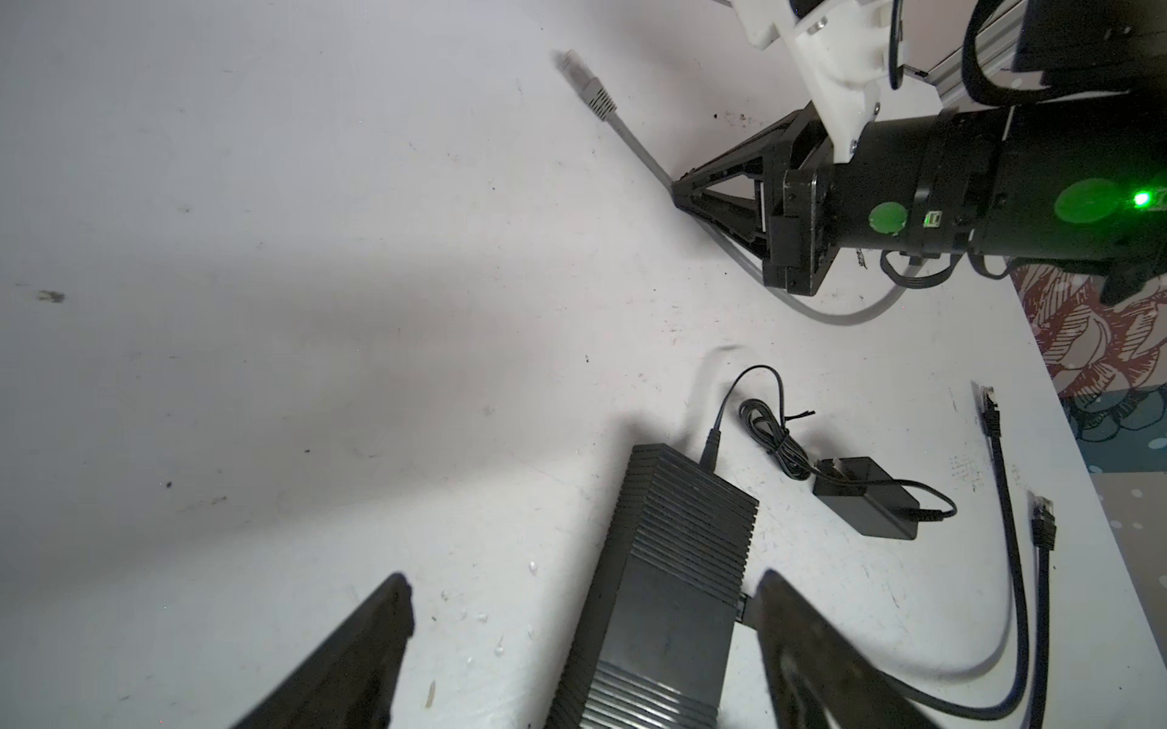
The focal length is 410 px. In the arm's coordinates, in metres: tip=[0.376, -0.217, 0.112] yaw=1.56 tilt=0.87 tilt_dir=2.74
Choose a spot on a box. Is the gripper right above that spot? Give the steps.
Box: pixel (676, 568)
Spot straight below the gripper: (481, 549)
Gap right in the image ≈ 0.083 m
Gap up in the image ≈ -0.009 m
Image right, in the arm's axes = (cos(yaw), sin(yaw)) = (cos(1.56), sin(1.56)) = (0.011, 1.000)
Image up, in the arm's axes = (-sin(yaw), cos(yaw)) = (-1.000, 0.011)
Move = gap right × image right + gap up × image up = 0.083 × (0.011, 1.000) + (-0.009) × (-1.000, 0.011) = (0.010, 0.083) m
New position = tip + move = (0.376, -0.217) + (0.010, 0.083) = (0.386, -0.134) m
Distance to move = √(0.010² + 0.083²) = 0.084 m
Lined up (within 0.02 m)? 0.084 ≥ 0.02, so no
